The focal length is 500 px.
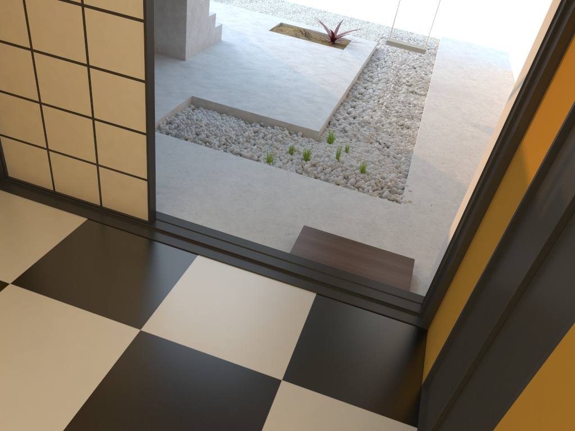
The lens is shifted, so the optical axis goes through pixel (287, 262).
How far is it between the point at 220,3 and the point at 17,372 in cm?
667

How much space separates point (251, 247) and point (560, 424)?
6.62 feet

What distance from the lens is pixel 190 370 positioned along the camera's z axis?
6.77 ft

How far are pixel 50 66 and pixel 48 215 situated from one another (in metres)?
0.78

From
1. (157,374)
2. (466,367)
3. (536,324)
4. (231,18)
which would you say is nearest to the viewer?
(536,324)

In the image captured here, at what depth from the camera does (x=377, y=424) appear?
6.58 feet

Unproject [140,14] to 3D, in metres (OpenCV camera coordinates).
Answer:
(-0.62, -1.05, 2.09)

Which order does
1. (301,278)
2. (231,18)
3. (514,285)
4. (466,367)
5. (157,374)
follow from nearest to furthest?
(514,285) < (466,367) < (157,374) < (301,278) < (231,18)

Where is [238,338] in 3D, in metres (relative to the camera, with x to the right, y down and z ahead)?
(-0.22, 0.34, 2.24)

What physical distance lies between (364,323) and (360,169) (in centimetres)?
185

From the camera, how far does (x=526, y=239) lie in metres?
1.48

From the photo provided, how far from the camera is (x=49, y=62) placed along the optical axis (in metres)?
2.36

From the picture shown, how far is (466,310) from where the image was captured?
1.88 metres

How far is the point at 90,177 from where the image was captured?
270 cm

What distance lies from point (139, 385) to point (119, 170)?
3.94ft

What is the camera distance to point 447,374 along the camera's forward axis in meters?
1.90

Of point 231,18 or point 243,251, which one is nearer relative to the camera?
point 243,251

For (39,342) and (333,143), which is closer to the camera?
(39,342)

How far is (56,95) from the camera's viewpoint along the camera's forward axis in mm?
2455

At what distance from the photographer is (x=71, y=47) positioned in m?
2.28

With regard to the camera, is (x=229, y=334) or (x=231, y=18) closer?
(x=229, y=334)

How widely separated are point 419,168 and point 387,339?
2234 mm

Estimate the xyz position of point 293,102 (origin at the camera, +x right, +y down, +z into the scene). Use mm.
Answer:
(61, -1517, 4699)
